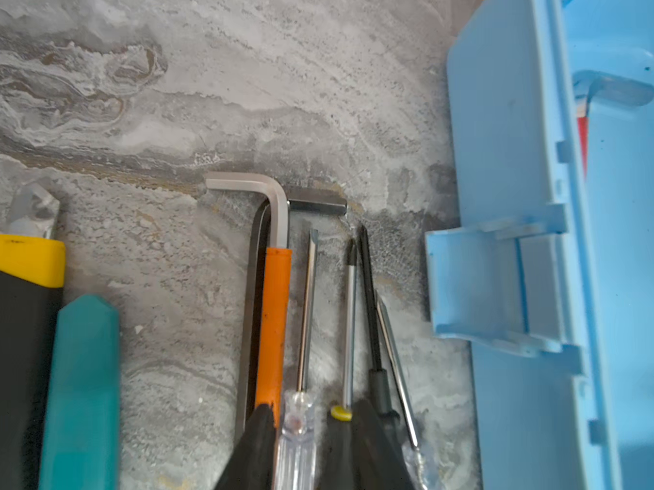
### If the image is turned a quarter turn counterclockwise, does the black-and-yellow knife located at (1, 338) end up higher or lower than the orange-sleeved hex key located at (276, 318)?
Lower

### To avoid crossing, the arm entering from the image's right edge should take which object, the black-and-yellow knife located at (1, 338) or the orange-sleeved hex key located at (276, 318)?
The orange-sleeved hex key

